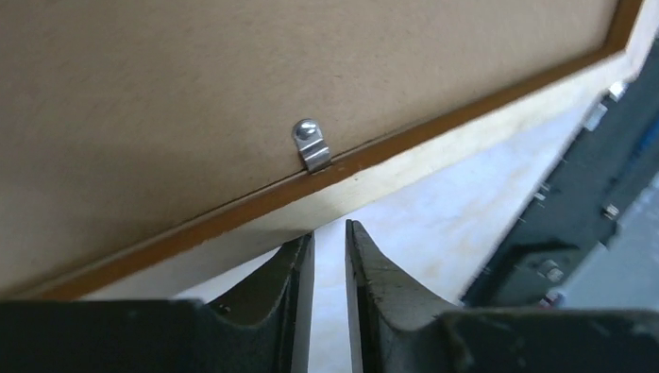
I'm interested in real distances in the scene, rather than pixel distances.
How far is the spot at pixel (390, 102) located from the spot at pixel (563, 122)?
0.105 m.
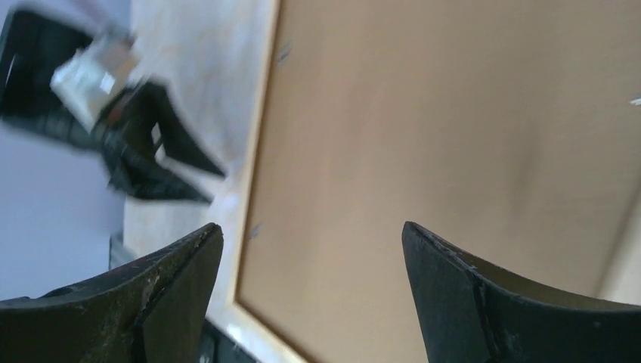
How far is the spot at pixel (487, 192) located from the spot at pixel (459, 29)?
0.118 m.
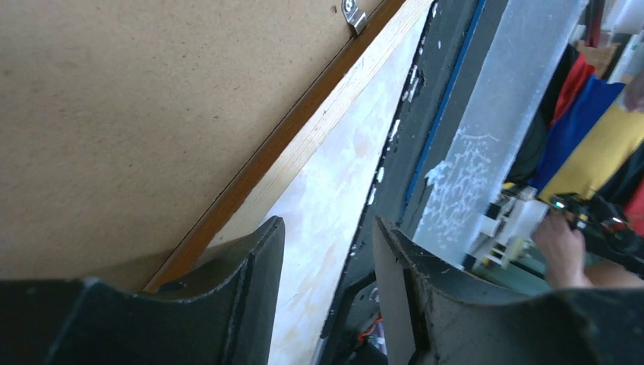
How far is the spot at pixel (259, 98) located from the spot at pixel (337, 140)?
0.062 m.
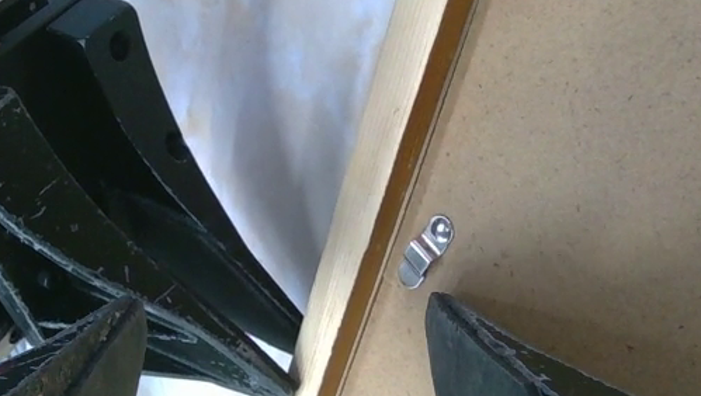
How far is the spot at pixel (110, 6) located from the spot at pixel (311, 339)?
0.107 m.
